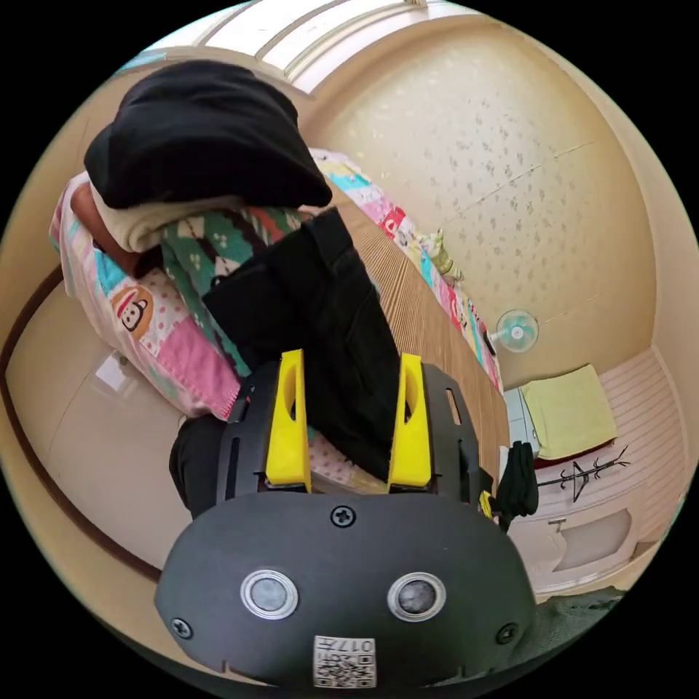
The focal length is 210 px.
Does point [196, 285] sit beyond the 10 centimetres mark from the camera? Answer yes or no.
yes

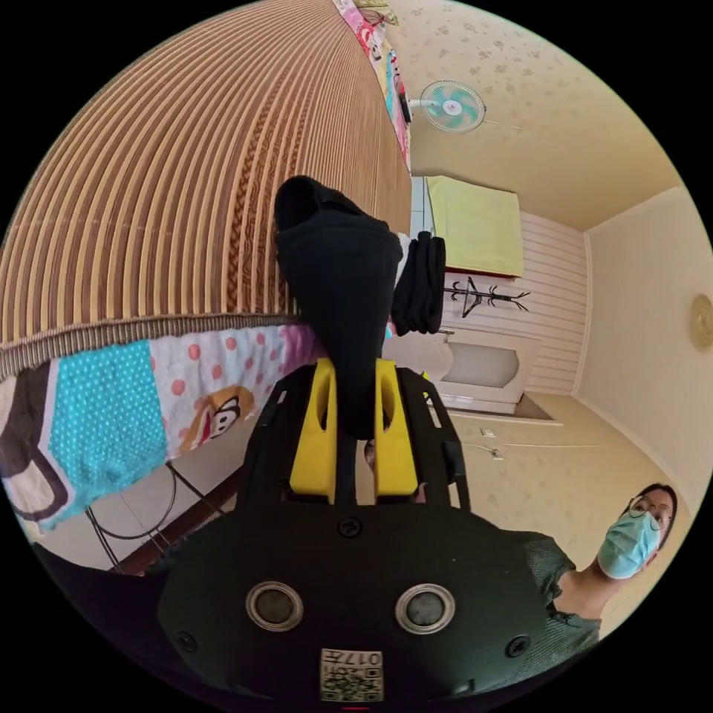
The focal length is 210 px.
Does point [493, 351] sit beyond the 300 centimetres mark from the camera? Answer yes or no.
no

